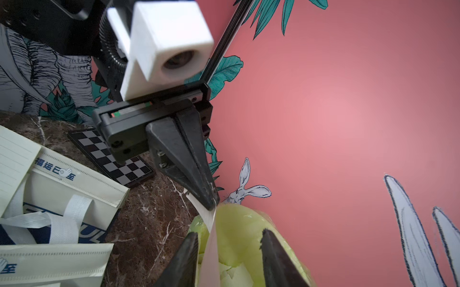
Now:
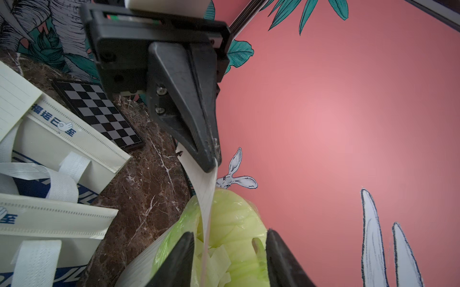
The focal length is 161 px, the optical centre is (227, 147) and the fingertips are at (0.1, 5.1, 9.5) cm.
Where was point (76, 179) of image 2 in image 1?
[79, 220]
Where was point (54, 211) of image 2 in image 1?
[50, 255]
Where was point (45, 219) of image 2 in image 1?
[43, 264]
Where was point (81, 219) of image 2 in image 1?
[77, 259]
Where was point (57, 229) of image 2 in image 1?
[56, 272]
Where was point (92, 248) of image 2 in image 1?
[95, 286]
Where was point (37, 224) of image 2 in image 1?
[37, 270]
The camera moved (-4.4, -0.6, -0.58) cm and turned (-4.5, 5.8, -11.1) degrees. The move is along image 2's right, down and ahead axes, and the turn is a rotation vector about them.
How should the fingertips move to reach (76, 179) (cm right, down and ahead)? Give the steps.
Match in image 1: (79, 220)
Lens distortion: small
Without the rotation = (79, 220) rotated by (4.5, -5.8, 11.1) degrees = (39, 179)
Shift in x = 39 − 76 = -37 px
Pixels from centre = 39 − 227 = -188 px
Depth = (focal length × move right − pixels from centre × move ahead) / shift = (161 × (-4.4) − (-188) × (-0.58)) / (-37) = (-708.4 − 109.04) / (-37) = -817.44 / (-37) = 22.1 cm
Right of the camera ≈ -20.8 cm
Down from the camera ≈ 4.1 cm
Offset = (right, down, depth) − fingertips = (-20.8, 4.1, 22.1) − (0.1, 5.1, 9.5) = (-20.9, -1.0, 12.6) cm
If I closed now, would that point be between the fingertips? no
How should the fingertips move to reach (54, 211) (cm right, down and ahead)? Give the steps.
Match in image 1: (50, 255)
Lens distortion: small
Without the rotation = (50, 255) rotated by (4.5, -5.8, 11.1) degrees = (0, 210)
Shift in x = 0 − 54 = -54 px
Pixels from centre = 0 − 227 = -227 px
Depth = (focal length × move right − pixels from centre × move ahead) / shift = (161 × (-4.4) − (-227) × (-0.58)) / (-54) = (-708.4 − 131.66) / (-54) = -840.06 / (-54) = 15.6 cm
Right of the camera ≈ -16.9 cm
Down from the camera ≈ 5.8 cm
Offset = (right, down, depth) − fingertips = (-16.9, 5.8, 15.6) − (0.1, 5.1, 9.5) = (-17.0, 0.7, 6.1) cm
If I closed now, would that point be between the fingertips? no
